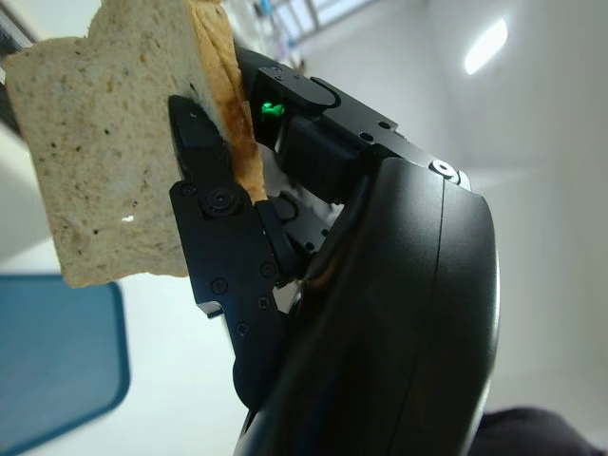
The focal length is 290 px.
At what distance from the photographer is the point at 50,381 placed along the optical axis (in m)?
0.306

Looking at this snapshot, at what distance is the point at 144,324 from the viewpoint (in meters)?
0.449

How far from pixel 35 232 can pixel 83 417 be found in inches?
8.66

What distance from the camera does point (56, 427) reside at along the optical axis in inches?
11.53

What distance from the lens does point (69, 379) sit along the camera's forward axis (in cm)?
32.4

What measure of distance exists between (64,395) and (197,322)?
0.262m

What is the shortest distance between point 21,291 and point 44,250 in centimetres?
4.9

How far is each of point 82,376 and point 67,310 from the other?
0.082 metres

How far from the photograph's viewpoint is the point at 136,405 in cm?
38.6

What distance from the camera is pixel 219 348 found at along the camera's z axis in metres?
0.608

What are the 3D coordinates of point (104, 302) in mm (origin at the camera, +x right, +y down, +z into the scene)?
(-266, 112, 399)

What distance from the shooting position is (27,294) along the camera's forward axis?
1.022ft

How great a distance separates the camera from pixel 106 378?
14.33 inches

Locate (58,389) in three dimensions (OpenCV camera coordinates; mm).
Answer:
(-262, 185, 310)

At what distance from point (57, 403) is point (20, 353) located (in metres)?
0.068

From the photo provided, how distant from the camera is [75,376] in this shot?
1.084ft

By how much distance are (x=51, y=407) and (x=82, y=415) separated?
0.125 feet

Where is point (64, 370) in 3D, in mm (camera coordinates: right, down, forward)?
(-264, 170, 322)
